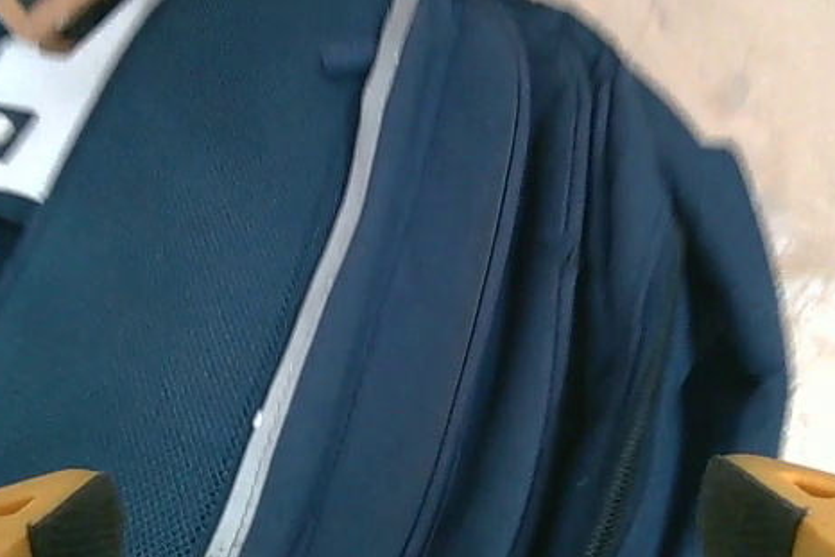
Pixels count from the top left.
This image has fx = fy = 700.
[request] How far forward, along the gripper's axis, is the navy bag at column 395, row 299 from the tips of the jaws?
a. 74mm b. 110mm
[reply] b
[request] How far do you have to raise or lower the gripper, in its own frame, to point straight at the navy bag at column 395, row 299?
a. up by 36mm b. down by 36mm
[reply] b
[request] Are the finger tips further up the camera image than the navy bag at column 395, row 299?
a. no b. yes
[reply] a
